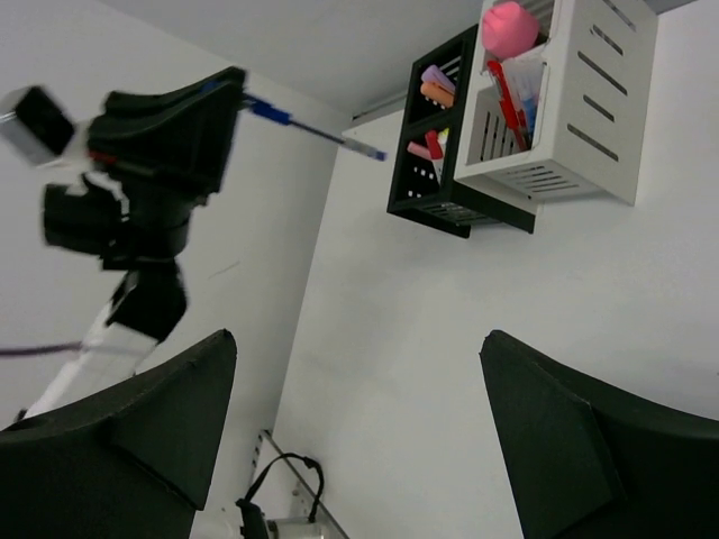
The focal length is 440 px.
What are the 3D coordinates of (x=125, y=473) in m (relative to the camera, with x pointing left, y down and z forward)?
(0.043, 0.036, 0.078)

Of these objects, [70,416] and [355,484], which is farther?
[355,484]

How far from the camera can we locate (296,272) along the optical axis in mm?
1058

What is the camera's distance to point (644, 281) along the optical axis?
0.380m

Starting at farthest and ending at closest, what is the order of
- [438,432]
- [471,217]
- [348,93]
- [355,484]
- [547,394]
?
[348,93] > [355,484] > [438,432] > [471,217] > [547,394]

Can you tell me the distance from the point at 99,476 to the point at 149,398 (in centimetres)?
1.9

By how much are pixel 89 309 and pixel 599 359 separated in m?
0.868

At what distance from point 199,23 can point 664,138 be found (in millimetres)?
792

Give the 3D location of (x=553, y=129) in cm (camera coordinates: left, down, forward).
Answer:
(-14.2, -11.2, 33.7)

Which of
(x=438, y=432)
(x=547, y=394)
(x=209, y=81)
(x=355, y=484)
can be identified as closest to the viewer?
(x=547, y=394)

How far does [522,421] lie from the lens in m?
0.112

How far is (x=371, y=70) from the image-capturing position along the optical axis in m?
0.820

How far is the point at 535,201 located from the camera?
480 mm

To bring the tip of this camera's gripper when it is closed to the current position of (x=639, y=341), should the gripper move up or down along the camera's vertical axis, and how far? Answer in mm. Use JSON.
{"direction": "down", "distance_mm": 36}

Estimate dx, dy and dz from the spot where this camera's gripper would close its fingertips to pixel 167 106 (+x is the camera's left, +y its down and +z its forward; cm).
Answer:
(14.8, -14.9, 18.2)

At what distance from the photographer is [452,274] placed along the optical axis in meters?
0.588

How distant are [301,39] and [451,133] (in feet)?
1.584

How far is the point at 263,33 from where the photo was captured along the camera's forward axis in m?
0.793

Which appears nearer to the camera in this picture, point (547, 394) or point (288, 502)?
point (547, 394)

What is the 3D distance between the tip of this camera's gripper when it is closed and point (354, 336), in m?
0.621

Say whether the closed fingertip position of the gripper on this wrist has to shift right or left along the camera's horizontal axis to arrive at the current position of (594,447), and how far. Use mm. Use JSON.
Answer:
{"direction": "right", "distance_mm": 43}

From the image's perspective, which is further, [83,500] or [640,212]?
[640,212]

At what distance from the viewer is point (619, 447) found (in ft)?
0.233

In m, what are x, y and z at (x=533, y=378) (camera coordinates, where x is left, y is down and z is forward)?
(-0.039, 0.025, 0.105)

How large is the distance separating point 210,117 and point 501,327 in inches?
14.42

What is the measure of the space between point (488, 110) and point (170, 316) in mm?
371

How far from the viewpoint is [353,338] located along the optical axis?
2.505 feet
